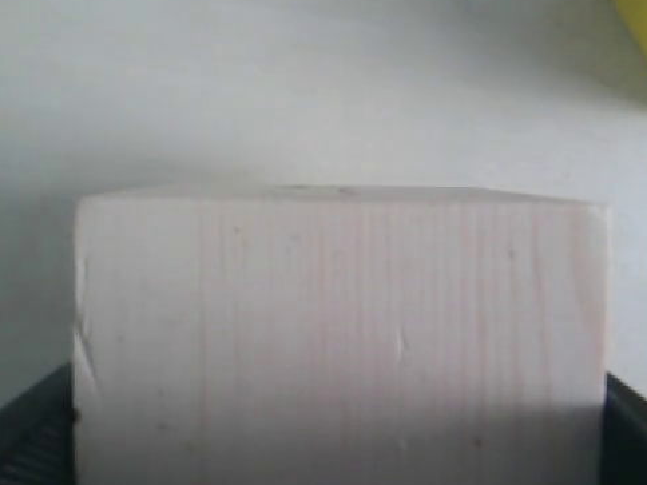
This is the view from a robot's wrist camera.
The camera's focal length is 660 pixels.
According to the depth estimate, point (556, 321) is 85 mm from the camera.
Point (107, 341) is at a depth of 85 mm.
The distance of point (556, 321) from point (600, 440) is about 17 mm.
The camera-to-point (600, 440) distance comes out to 87 mm.
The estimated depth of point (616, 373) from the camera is 224 mm.
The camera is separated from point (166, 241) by 84 mm.
